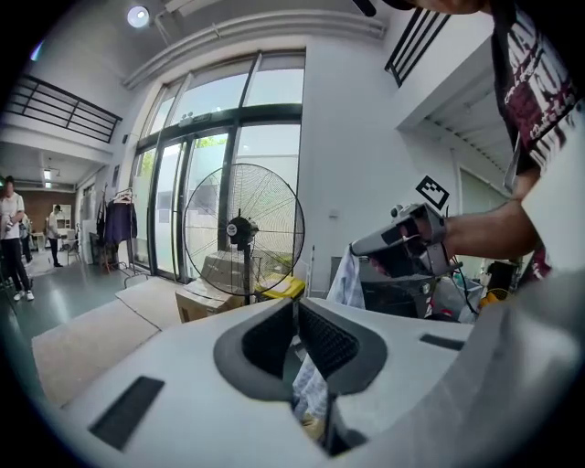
Operator: Depth estimate for the spot at (310, 173), please. Answer in feet. Roughly is fine.
Robot: 4 feet
Operator: Depth estimate for the spot at (360, 115), please. Answer in feet. Roughly is fine.
Robot: 4 feet
Operator: Depth estimate for the spot at (342, 196), please. Answer in feet. Roughly is fine.
Robot: 4 feet
Operator: Depth estimate for the spot at (187, 271), please. Answer in feet. Roughly is fine.
Robot: 6 feet
